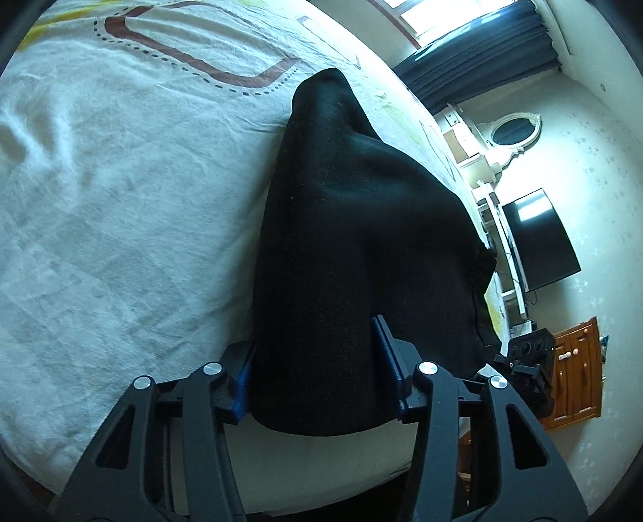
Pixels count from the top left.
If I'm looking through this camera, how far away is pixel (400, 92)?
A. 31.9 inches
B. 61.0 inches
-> A.
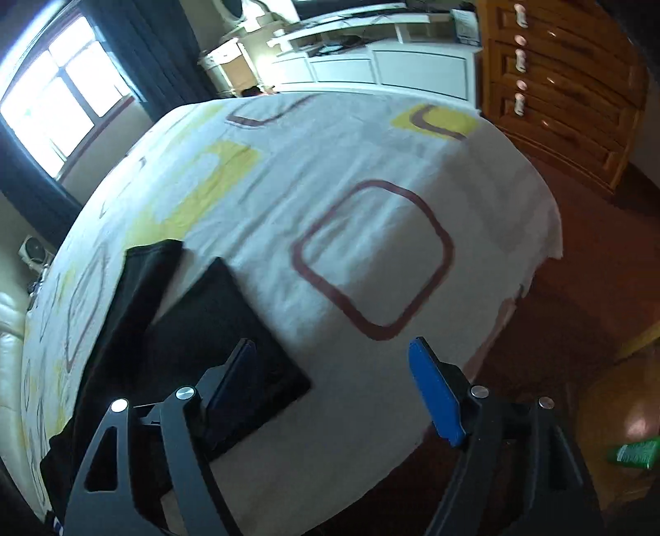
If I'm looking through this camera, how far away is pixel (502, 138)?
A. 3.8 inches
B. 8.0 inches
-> B.
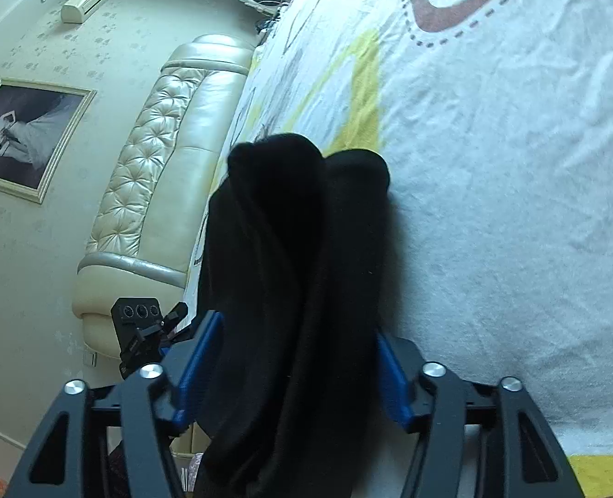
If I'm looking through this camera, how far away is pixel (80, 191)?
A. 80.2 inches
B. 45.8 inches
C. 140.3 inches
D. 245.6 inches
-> B.
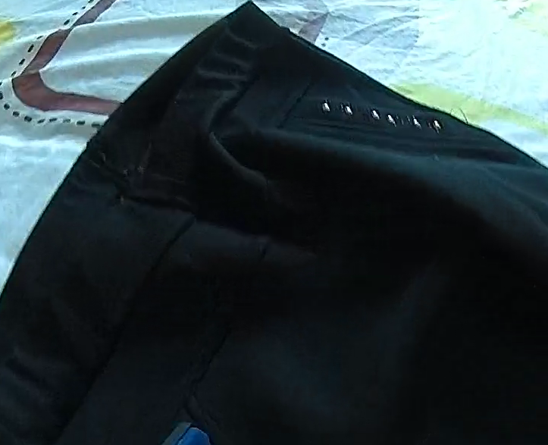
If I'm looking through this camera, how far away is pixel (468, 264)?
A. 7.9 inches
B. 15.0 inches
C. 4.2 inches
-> A.
